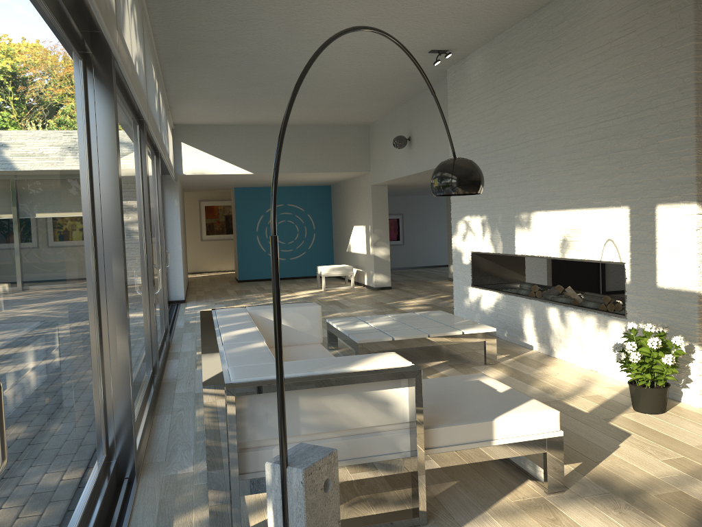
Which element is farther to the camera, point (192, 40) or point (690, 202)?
point (192, 40)

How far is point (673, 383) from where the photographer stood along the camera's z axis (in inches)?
158

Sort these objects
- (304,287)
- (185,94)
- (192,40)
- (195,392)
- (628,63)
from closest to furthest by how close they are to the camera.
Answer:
(628,63), (195,392), (192,40), (185,94), (304,287)

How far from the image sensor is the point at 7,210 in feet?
5.34

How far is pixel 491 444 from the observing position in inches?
103

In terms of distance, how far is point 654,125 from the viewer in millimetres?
4054

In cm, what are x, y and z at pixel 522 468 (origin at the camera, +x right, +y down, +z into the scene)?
(82, 102, 291)

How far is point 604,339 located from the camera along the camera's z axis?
4.67m

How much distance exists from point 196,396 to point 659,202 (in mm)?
3538

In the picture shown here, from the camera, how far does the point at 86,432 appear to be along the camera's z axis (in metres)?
2.53

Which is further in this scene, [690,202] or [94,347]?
[690,202]

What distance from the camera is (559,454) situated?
2.71 m

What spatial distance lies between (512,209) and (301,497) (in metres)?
4.56

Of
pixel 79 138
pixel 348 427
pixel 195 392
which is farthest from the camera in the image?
pixel 195 392

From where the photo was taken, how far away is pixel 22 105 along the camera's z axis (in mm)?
1827

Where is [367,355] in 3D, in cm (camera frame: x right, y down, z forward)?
(7, 44, 268)

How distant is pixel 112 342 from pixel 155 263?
2860 mm

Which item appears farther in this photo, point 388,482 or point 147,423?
point 147,423

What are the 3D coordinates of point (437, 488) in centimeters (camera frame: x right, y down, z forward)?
(40, 108, 281)

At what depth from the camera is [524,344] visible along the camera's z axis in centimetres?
585

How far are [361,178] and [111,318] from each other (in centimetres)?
915

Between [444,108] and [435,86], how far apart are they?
431 mm

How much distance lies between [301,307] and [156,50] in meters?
3.35
